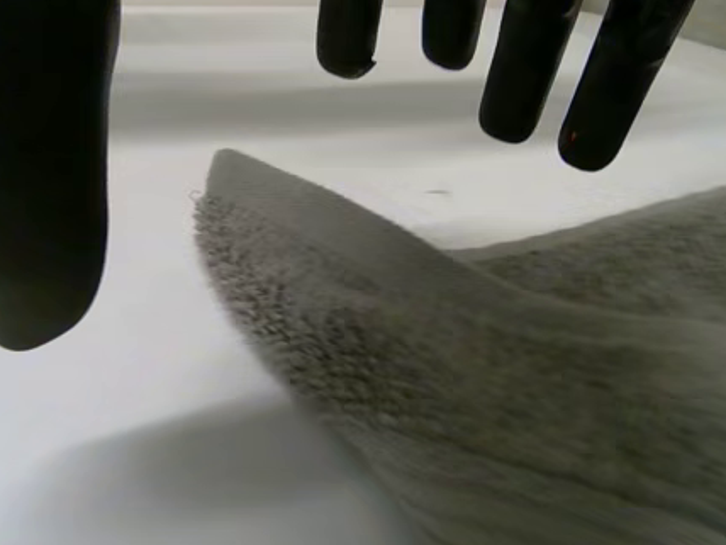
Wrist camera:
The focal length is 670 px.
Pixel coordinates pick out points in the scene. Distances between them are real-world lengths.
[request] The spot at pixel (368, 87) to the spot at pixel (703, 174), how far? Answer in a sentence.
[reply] The spot at pixel (368, 87) and the spot at pixel (703, 174) are 189mm apart.
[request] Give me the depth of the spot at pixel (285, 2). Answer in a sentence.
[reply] The spot at pixel (285, 2) has a depth from the camera of 610mm.
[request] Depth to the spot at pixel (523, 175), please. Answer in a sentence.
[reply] The distance between the lens and the spot at pixel (523, 175) is 304mm.
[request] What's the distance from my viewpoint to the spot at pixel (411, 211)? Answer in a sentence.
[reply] The image puts the spot at pixel (411, 211) at a depth of 262mm.
